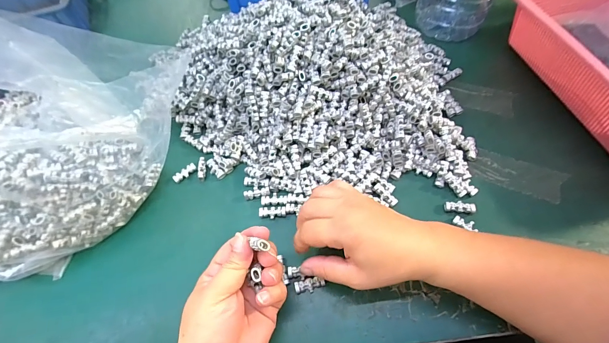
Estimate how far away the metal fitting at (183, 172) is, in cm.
36.4
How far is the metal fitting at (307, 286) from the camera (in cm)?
29.3
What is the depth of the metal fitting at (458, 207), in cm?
32.1
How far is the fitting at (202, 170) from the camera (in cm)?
36.6
